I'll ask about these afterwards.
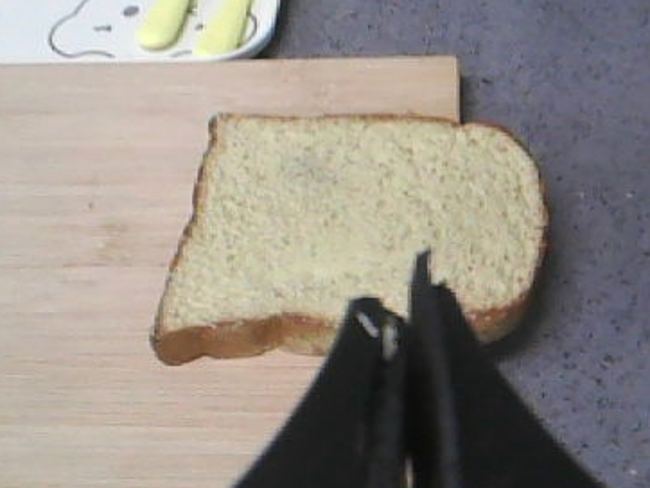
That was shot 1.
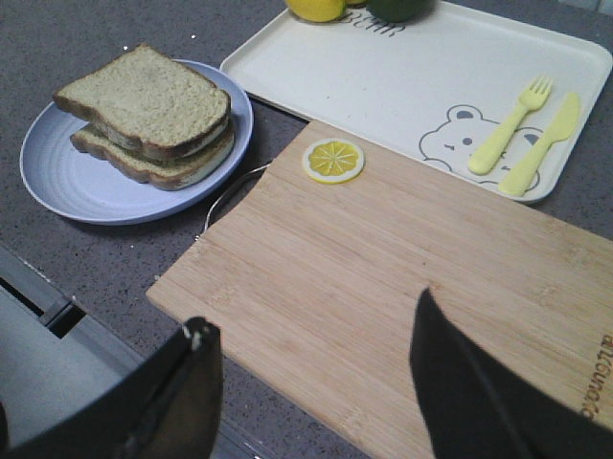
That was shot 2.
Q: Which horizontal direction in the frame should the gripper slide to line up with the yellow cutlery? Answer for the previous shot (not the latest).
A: left
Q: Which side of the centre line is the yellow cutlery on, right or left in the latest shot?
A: right
